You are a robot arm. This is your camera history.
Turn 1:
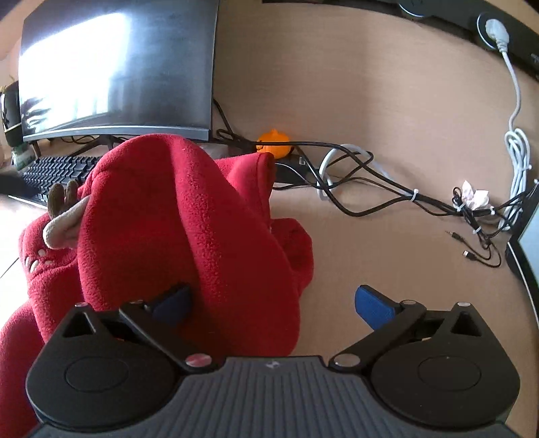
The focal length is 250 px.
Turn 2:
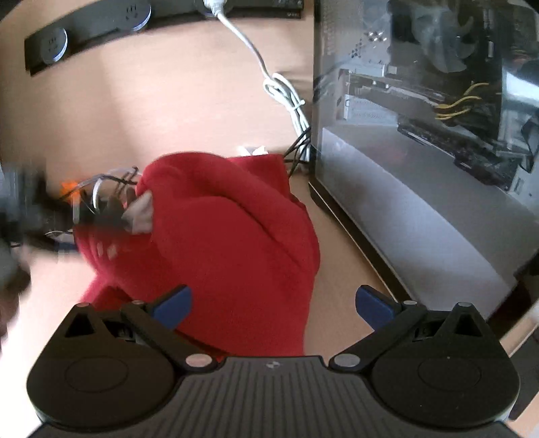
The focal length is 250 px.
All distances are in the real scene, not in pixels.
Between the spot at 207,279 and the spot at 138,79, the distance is 34.9 centimeters.
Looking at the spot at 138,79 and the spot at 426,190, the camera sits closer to the spot at 426,190.
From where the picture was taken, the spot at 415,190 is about 19.6 centimeters away.
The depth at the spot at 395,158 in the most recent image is 21.6 centimeters.
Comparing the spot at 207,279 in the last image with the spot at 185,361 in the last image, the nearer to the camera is the spot at 185,361 in the last image.
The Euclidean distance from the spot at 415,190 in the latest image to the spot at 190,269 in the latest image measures 19.6 centimeters.
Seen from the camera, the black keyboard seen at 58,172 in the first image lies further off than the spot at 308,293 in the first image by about 13.3 centimeters.
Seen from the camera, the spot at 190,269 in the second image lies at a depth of 18.0 centimeters.
